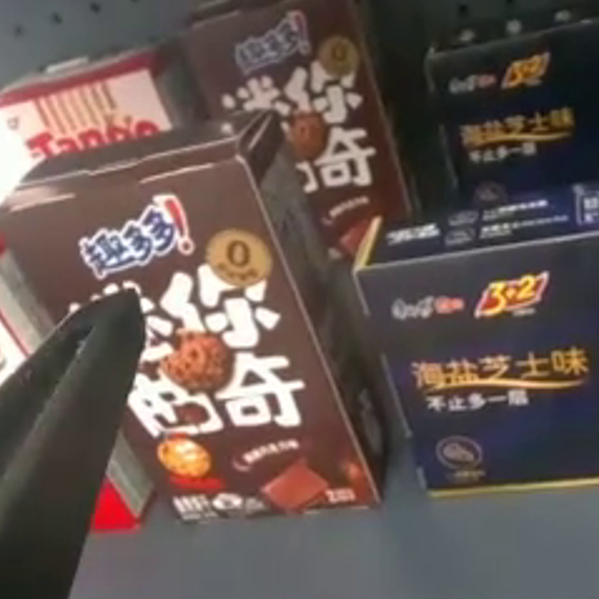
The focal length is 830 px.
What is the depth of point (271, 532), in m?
0.319
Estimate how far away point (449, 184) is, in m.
0.453
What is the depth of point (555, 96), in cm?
41.1
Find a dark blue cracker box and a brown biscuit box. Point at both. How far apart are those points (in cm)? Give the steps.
Dark blue cracker box: at (577, 309), depth ≈ 25.6 cm
Brown biscuit box: at (164, 214), depth ≈ 24.6 cm
Gap in the image plane ≈ 12.8 cm
Depth gap = 25.6 − 24.6 = 1.0 cm
Distance = √(gap in the image plane² + depth gap²) = √(12.8² + 1.0²) = 12.8 cm
